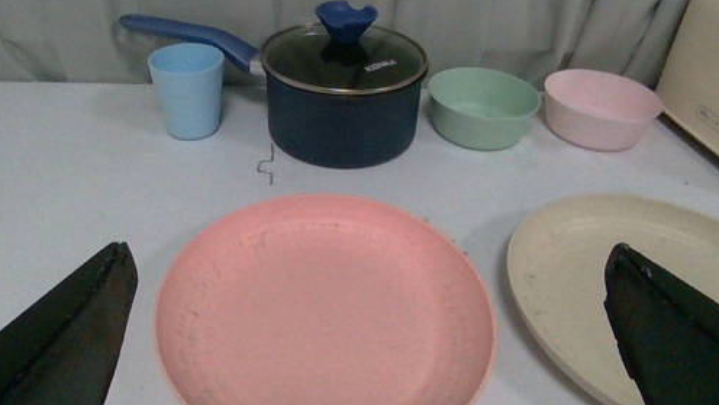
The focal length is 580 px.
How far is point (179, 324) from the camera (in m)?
0.40
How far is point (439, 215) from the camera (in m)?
0.52
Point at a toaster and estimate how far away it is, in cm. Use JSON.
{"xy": [713, 89], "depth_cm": 59.7}
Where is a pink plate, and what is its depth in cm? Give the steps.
Position in the image: (326, 327)
Opposite edges: (155, 329), (495, 329)
Span in pixels = 495 − 155 = 340 px
Physical span ≈ 21.7 cm
Depth = focal length × physical span / span in pixels = 580 × 21.7 / 340 = 37.0 cm
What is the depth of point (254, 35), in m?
0.67
